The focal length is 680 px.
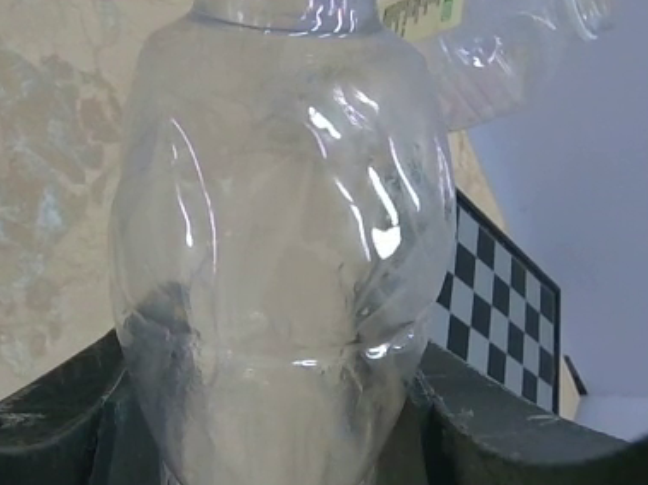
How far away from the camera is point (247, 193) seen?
3.16 inches

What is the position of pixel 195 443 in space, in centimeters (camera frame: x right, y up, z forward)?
(-1.6, -2.6, 8.6)

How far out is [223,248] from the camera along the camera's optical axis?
3.14 inches

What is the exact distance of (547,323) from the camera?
0.756 metres

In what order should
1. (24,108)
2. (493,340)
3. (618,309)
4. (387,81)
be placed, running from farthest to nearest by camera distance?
(618,309) > (493,340) > (24,108) > (387,81)

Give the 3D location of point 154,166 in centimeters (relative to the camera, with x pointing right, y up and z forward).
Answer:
(-2.1, 1.0, 8.3)

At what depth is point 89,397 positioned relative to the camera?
0.083 metres

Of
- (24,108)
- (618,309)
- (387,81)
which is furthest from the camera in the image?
(618,309)

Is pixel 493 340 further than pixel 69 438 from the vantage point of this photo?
Yes

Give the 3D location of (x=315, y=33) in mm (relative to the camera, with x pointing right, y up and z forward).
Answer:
(-1, 26, 82)

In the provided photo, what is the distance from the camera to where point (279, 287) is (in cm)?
8.0

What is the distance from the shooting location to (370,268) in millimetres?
84

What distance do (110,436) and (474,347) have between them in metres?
0.575

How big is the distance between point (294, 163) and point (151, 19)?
37.8 cm

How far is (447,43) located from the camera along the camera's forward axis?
0.388 meters

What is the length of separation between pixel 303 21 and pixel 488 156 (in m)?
0.709

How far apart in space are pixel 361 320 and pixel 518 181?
2.353 feet

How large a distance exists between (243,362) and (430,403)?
0.077 ft

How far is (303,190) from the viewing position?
81 mm

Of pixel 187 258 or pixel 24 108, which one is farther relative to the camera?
pixel 24 108

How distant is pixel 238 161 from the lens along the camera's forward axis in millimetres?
80

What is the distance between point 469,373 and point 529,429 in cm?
2.2

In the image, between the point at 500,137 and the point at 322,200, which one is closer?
the point at 322,200
